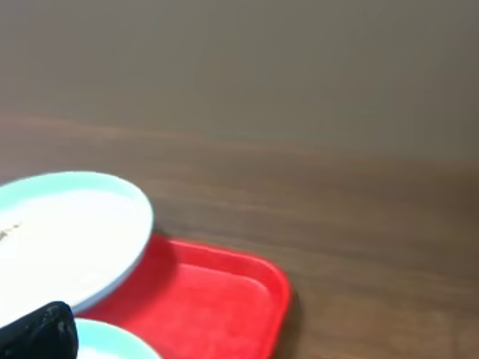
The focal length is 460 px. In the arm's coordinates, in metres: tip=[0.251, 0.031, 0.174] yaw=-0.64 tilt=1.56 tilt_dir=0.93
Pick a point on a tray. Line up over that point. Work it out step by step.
Tray: at (228, 293)
Spot straight below the gripper: below the picture
Offset right in the picture ≈ -0.043 m
Offset up in the picture ≈ 0.212 m
Picture right, in the arm's axes = (cos(yaw), sin(yaw)) = (cos(-0.64), sin(-0.64)) = (0.802, -0.597)
Picture up, in the arm's axes = (-sin(yaw), cos(yaw)) = (0.597, 0.802)
Move = offset right * picture right + offset up * picture up = -0.043 * (0.802, -0.597) + 0.212 * (0.597, 0.802) = (0.092, 0.196) m
Goal = tip + move = (0.251, 0.031) + (0.092, 0.196) = (0.343, 0.227) m
Distance to move = sqrt(0.092^2 + 0.196^2) = 0.217 m
Already lined up (within 0.02 m)? 0.217 >= 0.02, so no
